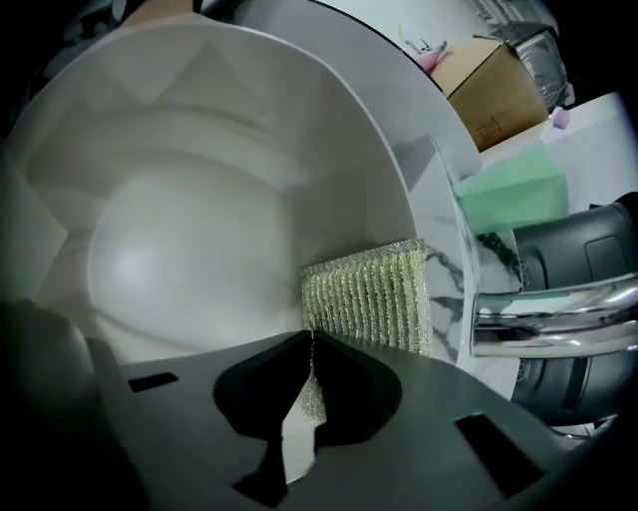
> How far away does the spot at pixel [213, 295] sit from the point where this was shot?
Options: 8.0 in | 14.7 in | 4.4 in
4.4 in
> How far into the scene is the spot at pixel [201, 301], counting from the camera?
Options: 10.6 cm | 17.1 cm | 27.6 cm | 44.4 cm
10.6 cm
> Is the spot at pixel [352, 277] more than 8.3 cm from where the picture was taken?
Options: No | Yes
Yes
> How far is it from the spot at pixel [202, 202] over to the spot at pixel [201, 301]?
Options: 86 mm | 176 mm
86 mm
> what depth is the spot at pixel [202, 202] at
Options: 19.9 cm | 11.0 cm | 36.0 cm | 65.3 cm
11.0 cm
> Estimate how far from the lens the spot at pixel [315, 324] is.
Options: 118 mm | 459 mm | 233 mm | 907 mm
118 mm
